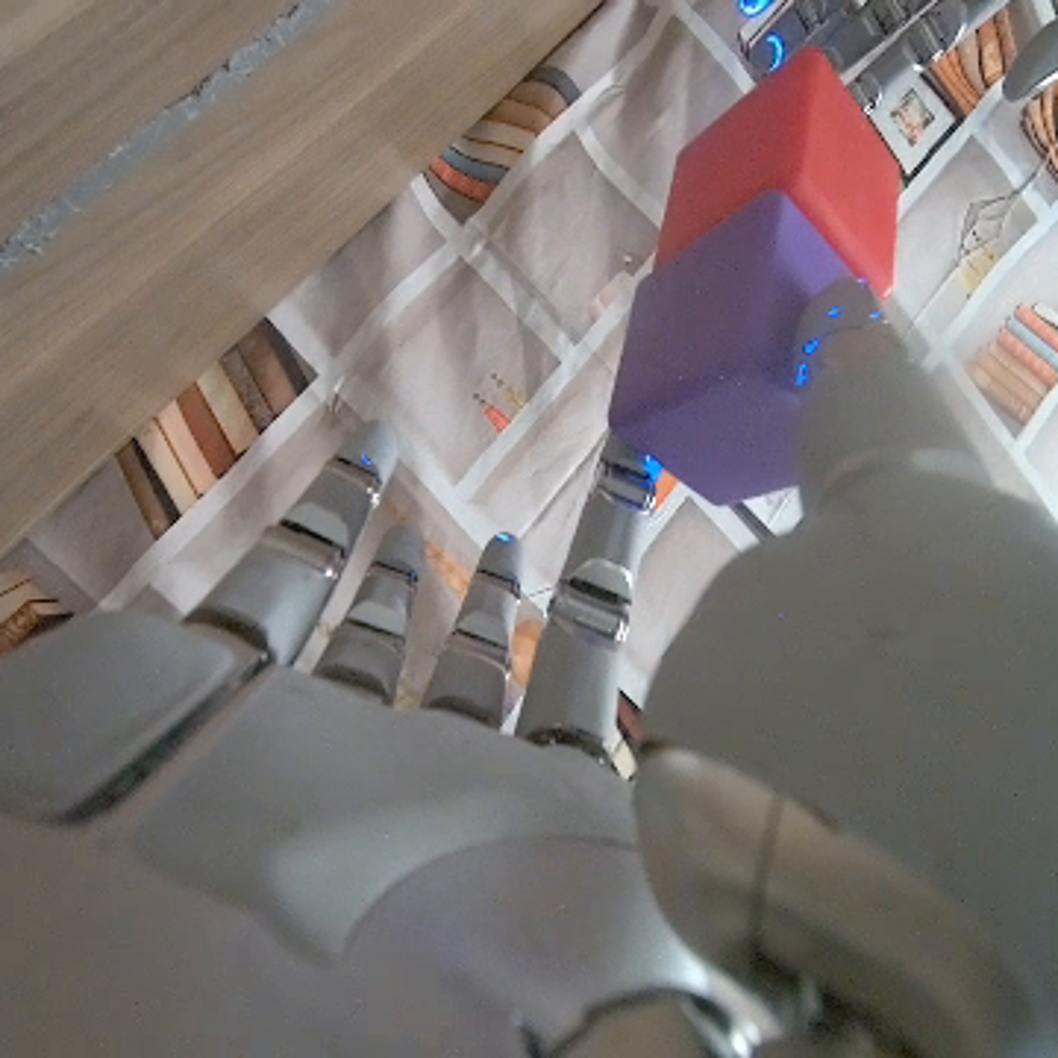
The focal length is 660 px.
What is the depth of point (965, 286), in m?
0.74
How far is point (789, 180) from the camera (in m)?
0.13
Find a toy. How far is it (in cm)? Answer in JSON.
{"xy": [759, 283], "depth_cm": 12.3}
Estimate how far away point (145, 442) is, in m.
0.51
